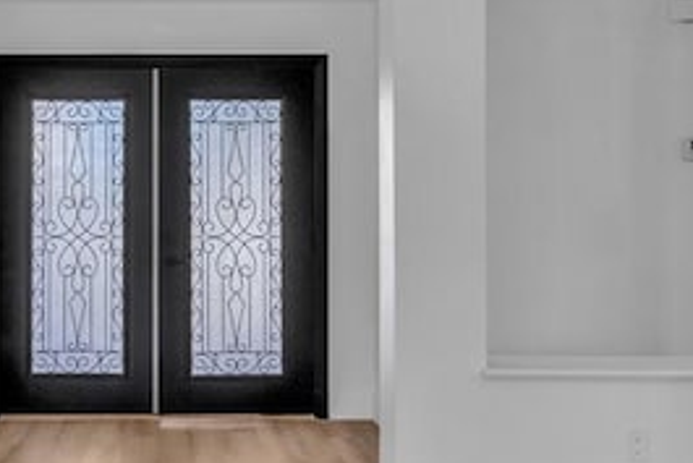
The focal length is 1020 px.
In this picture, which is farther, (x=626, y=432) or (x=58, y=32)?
(x=58, y=32)

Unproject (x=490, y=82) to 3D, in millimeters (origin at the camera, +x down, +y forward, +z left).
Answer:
(-767, 5471, -712)

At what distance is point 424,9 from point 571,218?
2.26m

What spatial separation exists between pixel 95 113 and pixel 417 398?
322cm

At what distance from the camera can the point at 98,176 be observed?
5.96 m

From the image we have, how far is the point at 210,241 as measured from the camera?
6.10m

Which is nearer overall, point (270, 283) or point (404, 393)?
point (404, 393)

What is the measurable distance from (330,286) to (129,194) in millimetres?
1326

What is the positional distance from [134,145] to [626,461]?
340 centimetres

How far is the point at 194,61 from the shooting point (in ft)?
19.8

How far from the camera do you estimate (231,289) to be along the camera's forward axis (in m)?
6.15

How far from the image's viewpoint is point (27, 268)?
233 inches

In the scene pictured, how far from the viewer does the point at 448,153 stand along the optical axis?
358 cm

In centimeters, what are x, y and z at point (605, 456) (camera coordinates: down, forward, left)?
(76, 370, -85)

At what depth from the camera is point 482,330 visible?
363 cm

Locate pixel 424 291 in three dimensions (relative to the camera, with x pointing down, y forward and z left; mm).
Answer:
(202, 3572, -251)

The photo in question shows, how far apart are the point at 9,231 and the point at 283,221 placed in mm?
1652

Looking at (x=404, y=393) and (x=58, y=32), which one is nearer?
(x=404, y=393)

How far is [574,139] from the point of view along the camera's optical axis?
551 cm

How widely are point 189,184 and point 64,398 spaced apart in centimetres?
149

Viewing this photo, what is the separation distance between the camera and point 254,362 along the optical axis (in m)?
6.19
